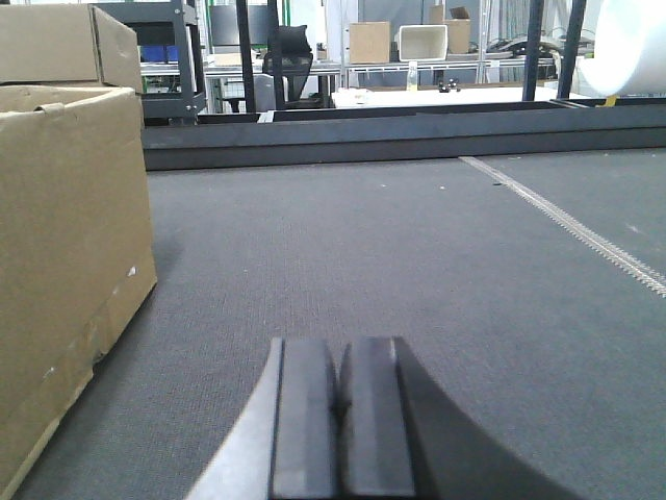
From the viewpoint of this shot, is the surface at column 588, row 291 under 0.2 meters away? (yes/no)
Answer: no
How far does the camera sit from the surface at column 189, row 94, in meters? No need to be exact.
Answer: approx. 1.59 meters
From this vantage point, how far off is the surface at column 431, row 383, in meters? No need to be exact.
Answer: approx. 0.09 meters
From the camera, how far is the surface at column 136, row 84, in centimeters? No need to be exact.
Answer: approx. 107 centimeters
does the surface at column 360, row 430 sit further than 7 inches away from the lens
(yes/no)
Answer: no
